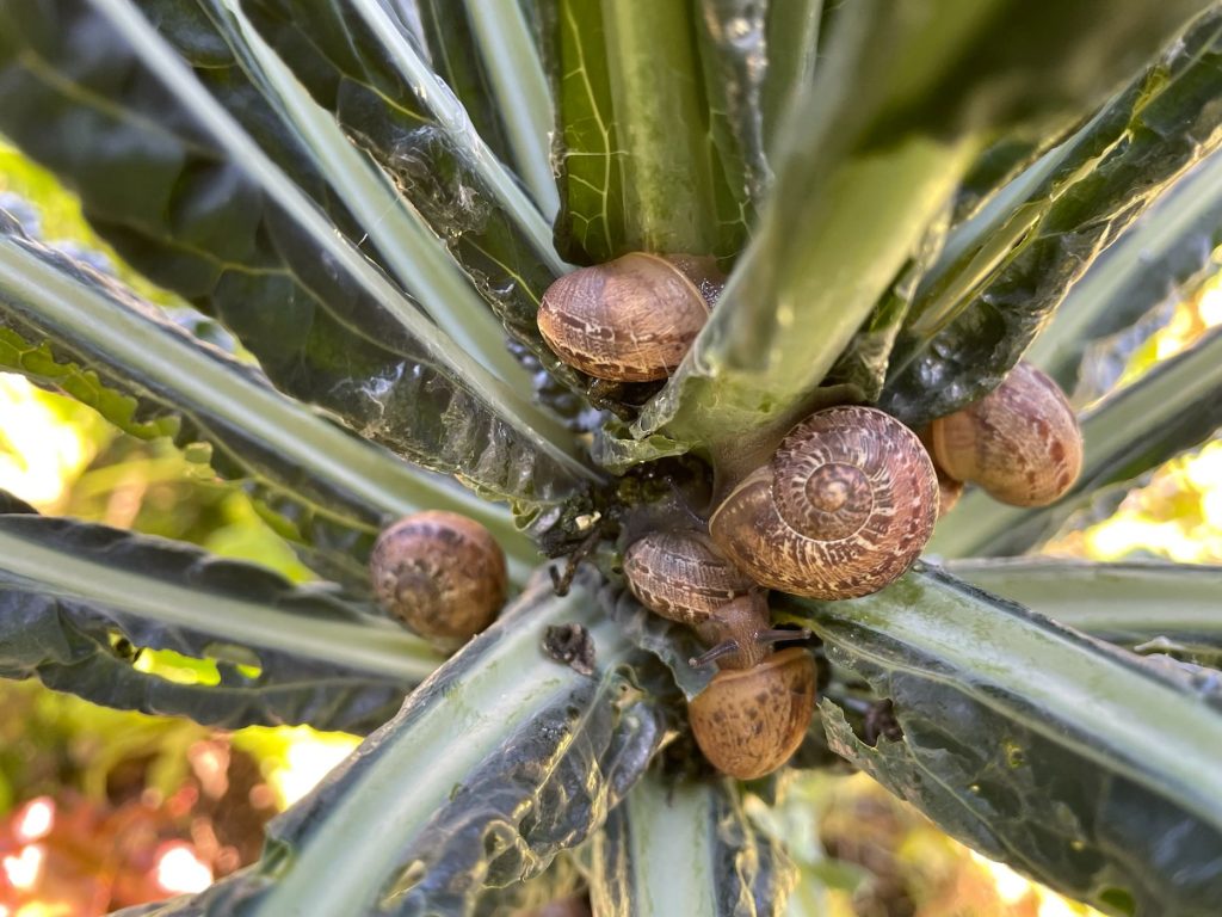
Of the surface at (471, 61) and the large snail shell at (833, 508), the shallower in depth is the large snail shell at (833, 508).
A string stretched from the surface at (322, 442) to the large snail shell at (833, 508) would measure 11.0 cm.
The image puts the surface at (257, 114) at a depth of 21.4 cm.
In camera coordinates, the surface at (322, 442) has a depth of 25.5 cm.
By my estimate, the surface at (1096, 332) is 26.3 cm from the camera.
